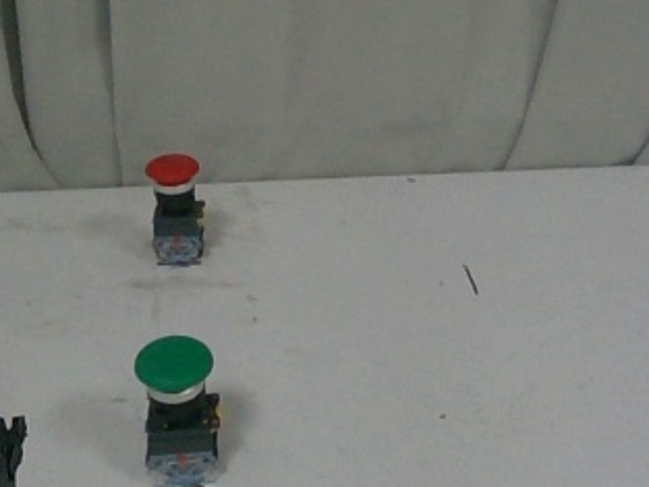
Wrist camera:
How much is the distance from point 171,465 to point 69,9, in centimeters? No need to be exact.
35 centimeters.

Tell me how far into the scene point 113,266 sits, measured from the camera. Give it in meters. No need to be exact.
0.60 meters.

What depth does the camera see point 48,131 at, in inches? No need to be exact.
26 inches.

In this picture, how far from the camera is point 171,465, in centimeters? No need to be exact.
41 centimeters.

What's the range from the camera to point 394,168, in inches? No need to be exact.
28 inches.

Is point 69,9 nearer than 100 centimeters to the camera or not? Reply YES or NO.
YES.

